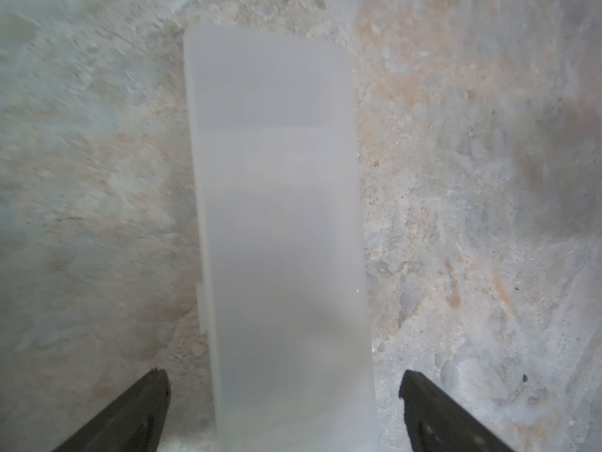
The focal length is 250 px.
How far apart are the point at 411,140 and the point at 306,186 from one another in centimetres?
7.2

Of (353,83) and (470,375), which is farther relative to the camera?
(470,375)

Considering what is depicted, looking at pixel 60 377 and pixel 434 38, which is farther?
pixel 434 38

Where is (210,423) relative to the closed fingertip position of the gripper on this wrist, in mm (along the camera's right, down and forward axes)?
(-34, 26, 11)

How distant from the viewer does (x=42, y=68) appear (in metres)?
0.090

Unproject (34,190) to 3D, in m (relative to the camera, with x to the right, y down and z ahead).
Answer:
(-0.098, -0.012, 0.087)

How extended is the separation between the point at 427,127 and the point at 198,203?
135 mm

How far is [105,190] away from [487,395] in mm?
236

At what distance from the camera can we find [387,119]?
145 millimetres

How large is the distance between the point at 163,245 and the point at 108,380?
0.052 metres

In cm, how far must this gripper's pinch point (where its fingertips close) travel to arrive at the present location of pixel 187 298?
5.1

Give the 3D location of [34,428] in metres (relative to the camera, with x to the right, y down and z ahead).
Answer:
(-0.097, 0.068, 0.083)

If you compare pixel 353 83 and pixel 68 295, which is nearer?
pixel 68 295

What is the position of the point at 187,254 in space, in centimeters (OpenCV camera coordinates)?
(-4.8, 1.2, 10.4)

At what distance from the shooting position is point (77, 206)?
92mm

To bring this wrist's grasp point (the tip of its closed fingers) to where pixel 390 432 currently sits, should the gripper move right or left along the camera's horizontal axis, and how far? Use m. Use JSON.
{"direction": "right", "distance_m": 0.054}

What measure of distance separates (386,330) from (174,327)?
10.7 centimetres

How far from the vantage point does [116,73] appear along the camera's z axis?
9.8 centimetres

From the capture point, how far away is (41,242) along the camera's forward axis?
0.087 metres

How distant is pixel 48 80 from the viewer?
0.296ft

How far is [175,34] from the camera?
107 millimetres

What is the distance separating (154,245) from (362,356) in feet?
0.368

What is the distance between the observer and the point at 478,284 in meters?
0.165

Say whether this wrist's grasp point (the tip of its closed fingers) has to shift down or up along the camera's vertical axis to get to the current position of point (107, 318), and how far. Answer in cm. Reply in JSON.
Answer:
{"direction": "up", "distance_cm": 2.0}

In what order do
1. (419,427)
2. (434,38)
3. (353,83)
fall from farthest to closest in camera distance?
(434,38) > (353,83) > (419,427)

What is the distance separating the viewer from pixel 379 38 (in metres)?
0.145

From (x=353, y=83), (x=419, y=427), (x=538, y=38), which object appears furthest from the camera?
(x=538, y=38)
